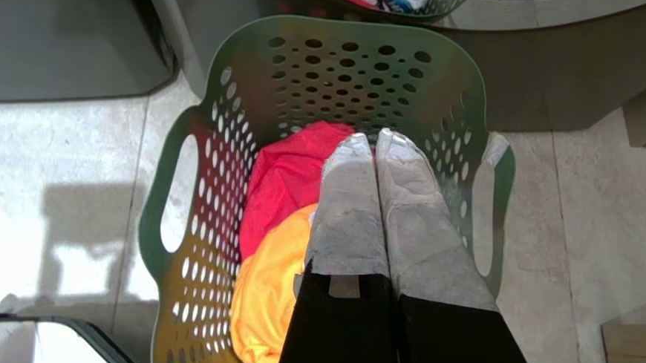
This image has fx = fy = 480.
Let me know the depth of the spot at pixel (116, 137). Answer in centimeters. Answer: 77.6 centimetres
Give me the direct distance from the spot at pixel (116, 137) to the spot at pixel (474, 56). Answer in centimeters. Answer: 56.2 centimetres
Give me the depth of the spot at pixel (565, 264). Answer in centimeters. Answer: 76.6 centimetres
